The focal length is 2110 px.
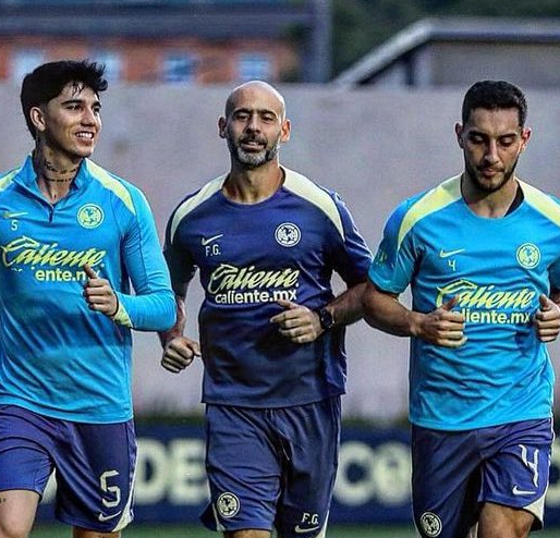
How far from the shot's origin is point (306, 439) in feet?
25.9

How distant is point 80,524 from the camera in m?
7.67

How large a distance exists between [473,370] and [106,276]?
1.39 meters

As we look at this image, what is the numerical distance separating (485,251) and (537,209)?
274 millimetres

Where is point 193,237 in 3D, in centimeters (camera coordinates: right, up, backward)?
(-33, 12, -800)

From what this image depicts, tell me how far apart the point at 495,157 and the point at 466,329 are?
0.62 meters

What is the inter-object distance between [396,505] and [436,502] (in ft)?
49.0

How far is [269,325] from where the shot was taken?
7.84m

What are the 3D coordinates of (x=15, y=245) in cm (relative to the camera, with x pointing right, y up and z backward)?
(-97, 9, -772)

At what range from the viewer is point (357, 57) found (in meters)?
64.0

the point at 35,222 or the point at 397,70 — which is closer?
the point at 35,222

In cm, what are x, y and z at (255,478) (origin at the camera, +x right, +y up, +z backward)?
(-9, -77, -779)

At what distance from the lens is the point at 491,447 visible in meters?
7.55

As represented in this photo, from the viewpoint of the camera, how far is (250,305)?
7871mm

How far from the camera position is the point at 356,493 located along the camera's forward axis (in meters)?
22.5

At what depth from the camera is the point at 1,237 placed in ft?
25.4

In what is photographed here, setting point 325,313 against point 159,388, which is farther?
point 159,388

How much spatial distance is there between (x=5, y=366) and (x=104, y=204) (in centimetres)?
70

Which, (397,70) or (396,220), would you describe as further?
(397,70)

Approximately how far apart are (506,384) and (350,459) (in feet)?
49.0

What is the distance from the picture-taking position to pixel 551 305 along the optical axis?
7.58 m
